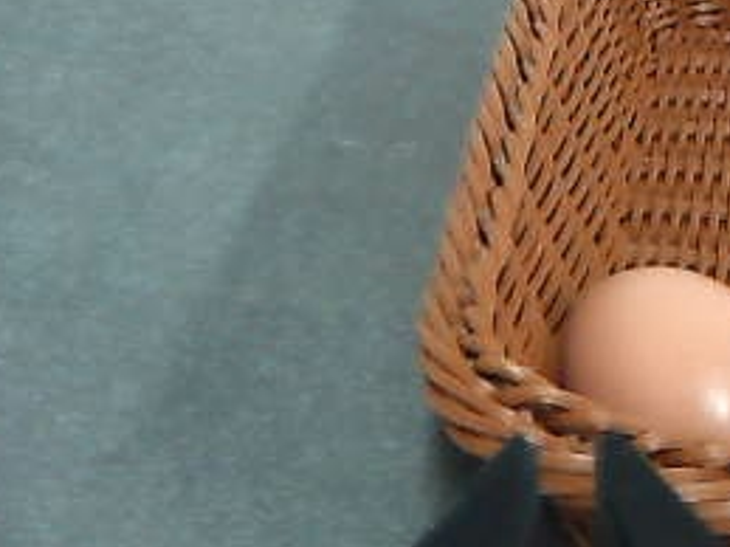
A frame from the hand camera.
relative depth the surface at (x=136, y=32) wrt the surface at (x=396, y=246): 8.4 cm
the surface at (x=319, y=111) rearward offset from the surface at (x=607, y=331): 14.3 cm
Euclidean distance the surface at (x=136, y=32) to the surface at (x=131, y=235): 10.8 cm
the surface at (x=57, y=97) depth (from camera): 39.1 cm
estimated 3D distance, the surface at (x=57, y=97) to the surface at (x=114, y=142): 3.0 cm
